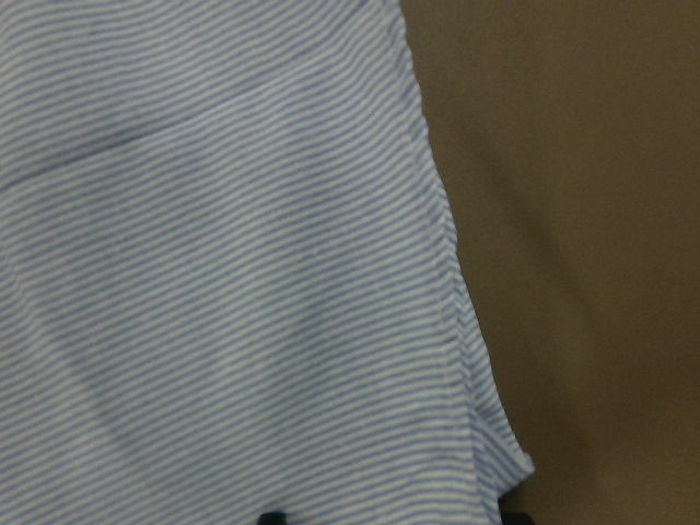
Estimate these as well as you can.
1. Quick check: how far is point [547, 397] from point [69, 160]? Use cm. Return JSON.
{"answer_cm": 15.1}
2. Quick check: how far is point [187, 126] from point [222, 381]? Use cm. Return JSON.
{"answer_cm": 7.3}
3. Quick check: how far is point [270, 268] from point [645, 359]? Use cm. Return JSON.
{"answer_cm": 11.3}
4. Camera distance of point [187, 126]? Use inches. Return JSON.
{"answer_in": 5.8}
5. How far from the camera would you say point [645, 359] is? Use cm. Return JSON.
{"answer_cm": 14.8}
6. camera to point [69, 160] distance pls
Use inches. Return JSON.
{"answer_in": 5.5}
